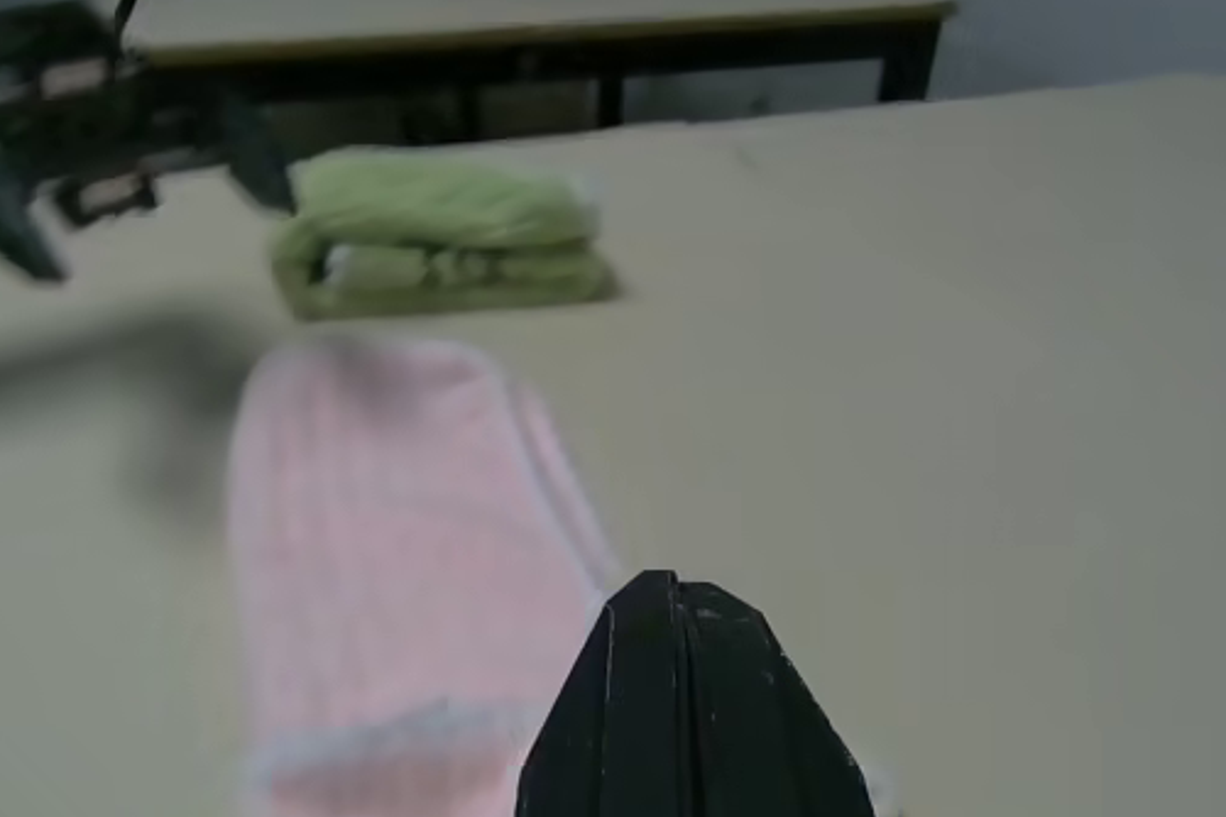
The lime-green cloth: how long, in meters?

0.160

